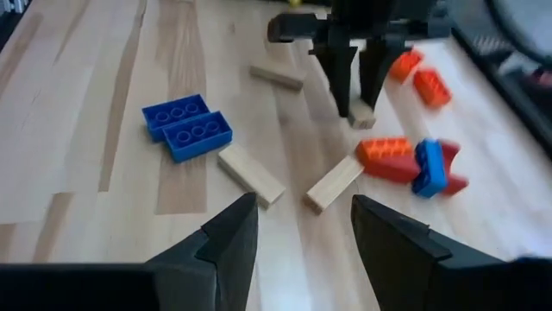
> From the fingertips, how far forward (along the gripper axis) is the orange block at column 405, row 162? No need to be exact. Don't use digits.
Twenty centimetres
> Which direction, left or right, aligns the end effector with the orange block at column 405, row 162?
Right
